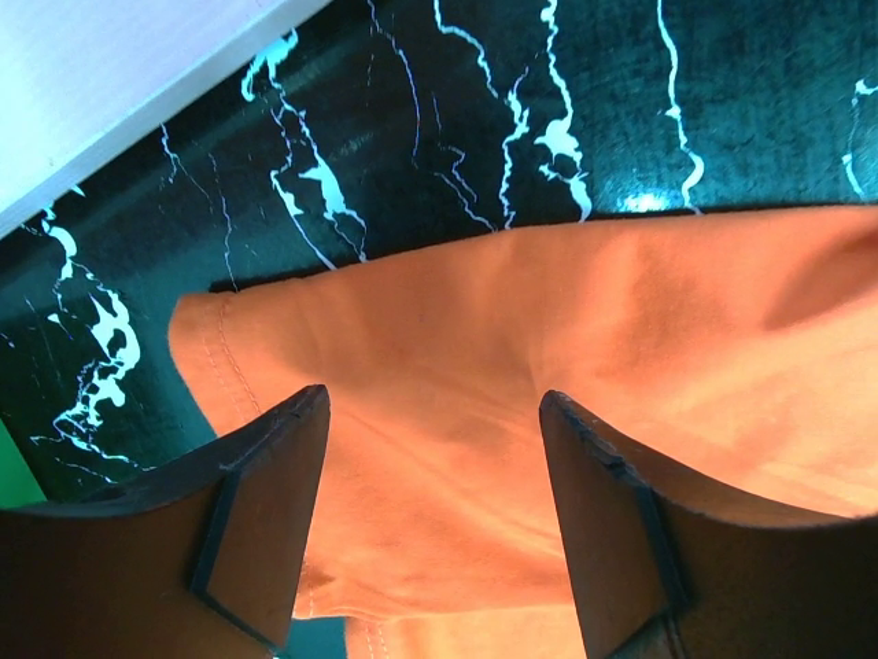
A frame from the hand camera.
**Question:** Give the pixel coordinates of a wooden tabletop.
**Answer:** Wooden tabletop not found

